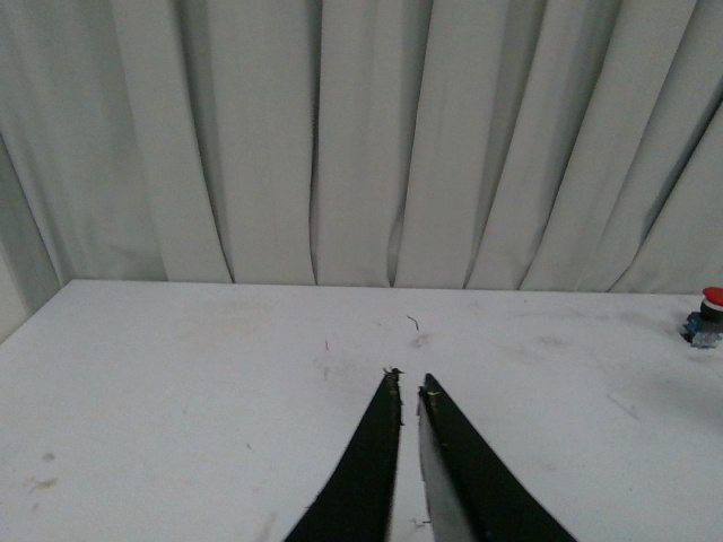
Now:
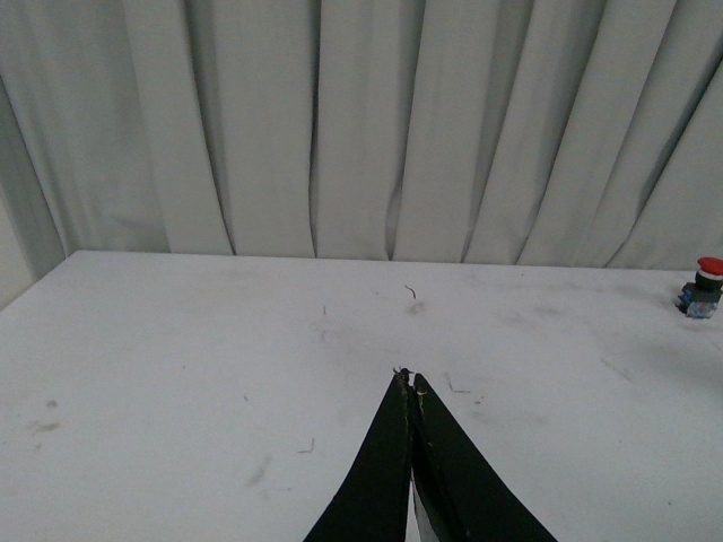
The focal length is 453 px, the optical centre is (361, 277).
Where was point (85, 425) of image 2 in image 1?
[83, 480]
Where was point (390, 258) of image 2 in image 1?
[391, 284]
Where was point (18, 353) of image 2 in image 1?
[13, 398]
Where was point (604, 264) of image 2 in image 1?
[608, 289]
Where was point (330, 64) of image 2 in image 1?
[331, 96]
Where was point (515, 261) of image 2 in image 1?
[518, 287]
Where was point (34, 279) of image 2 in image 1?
[28, 313]
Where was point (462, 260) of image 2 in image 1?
[465, 286]
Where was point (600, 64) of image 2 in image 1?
[607, 97]
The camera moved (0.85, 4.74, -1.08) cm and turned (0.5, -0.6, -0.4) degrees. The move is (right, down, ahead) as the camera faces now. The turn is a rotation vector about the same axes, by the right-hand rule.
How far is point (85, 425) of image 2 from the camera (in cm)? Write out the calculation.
Match in image 1: (83, 480)
Lens distortion: small
Without the rotation = (83, 480) rotated by (-0.5, 0.6, 0.4) degrees = (87, 482)
Parallax in y = 482 - 425 = 57 px
Pixels from centre = 482 - 277 = 205 px
Depth = (focal length × move down - pixels from centre × move ahead) / parallax = (453 × 4.74 - 205 × (-1.08)) / 57 = (2147.22 - (-221.4)) / 57 = 2368.62 / 57 = 41.6 cm
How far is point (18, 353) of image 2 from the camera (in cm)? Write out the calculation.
Match in image 1: (13, 398)
Lens distortion: small
Without the rotation = (13, 398) rotated by (-0.5, 0.6, 0.4) degrees = (19, 399)
Parallax in y = 399 - 353 = 46 px
Pixels from centre = 399 - 277 = 122 px
Depth = (focal length × move down - pixels from centre × move ahead) / parallax = (453 × 4.74 - 122 × (-1.08)) / 46 = (2147.22 - (-131.76)) / 46 = 2278.98 / 46 = 49.5 cm
